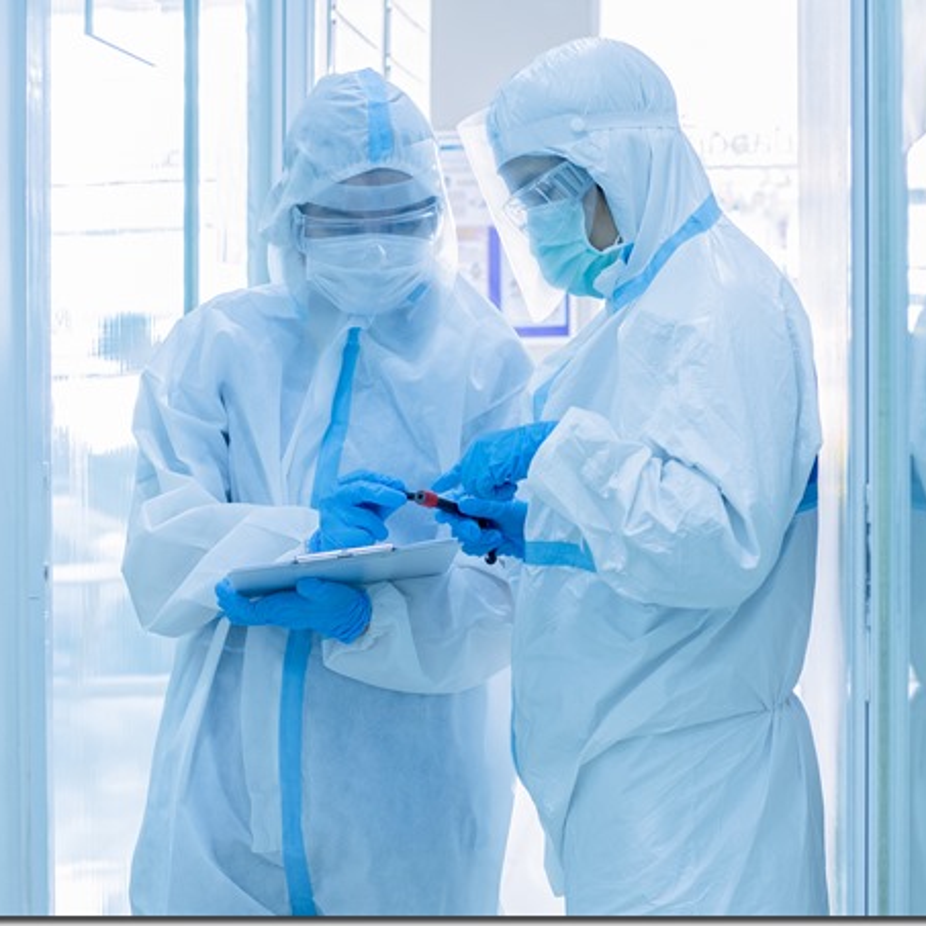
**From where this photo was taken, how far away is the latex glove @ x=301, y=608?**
217 cm

